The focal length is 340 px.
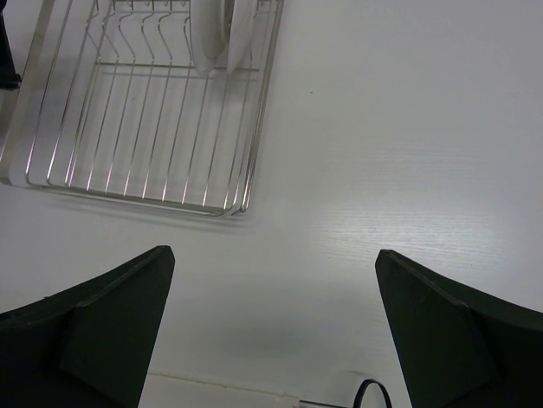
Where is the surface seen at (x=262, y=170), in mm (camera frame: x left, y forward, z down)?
(11, 453, -45)

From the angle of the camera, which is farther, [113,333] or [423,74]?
[423,74]

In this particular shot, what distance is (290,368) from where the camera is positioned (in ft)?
1.328

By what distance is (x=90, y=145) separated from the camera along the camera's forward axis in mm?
513

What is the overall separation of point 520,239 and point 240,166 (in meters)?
0.346

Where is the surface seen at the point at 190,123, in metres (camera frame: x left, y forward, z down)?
(0.114, 0.485, -0.114)

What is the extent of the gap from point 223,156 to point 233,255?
0.444 feet

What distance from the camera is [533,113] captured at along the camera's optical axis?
396mm

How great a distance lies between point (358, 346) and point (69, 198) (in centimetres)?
45.2

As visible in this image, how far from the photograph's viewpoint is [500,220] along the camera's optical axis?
1.261 ft

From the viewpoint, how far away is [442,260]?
15.35 inches

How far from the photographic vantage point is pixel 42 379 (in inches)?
2.67

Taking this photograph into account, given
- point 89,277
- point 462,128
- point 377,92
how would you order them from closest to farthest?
point 462,128, point 377,92, point 89,277

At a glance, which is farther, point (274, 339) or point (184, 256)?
point (184, 256)

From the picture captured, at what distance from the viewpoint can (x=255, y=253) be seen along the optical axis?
1.432ft

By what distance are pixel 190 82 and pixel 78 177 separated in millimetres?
218

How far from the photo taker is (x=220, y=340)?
0.427m

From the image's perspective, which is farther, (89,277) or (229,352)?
(89,277)

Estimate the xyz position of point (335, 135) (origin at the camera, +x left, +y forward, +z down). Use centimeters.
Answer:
(-8.3, 44.0, -8.8)

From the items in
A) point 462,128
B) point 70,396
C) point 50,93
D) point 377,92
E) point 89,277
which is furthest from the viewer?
point 50,93

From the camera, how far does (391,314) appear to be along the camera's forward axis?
129mm

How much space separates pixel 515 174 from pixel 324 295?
266 millimetres

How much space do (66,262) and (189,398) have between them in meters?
0.259
